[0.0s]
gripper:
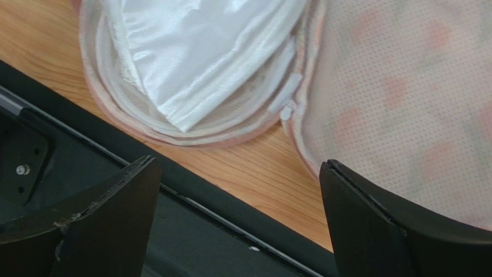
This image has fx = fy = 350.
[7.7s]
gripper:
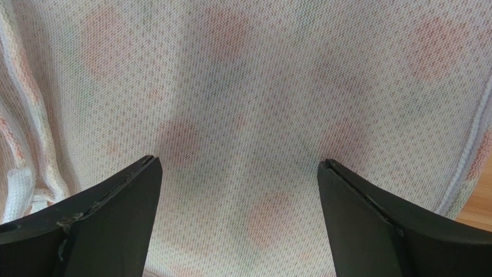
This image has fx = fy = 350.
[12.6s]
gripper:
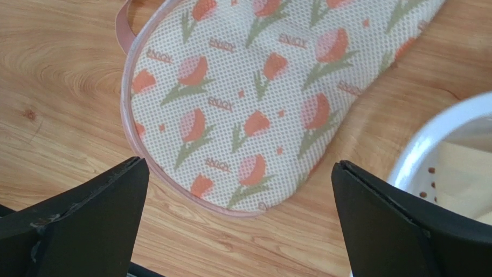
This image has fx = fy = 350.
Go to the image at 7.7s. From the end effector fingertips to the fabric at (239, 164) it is 0.7 cm.
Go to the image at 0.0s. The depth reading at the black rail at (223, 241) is 28.2 cm.
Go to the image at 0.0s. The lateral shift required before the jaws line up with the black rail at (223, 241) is 1.3 cm left.
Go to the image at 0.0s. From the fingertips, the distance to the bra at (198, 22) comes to 13.1 cm.
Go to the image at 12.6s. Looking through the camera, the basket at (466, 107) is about 19.7 cm away.
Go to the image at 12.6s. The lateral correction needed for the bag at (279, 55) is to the right.
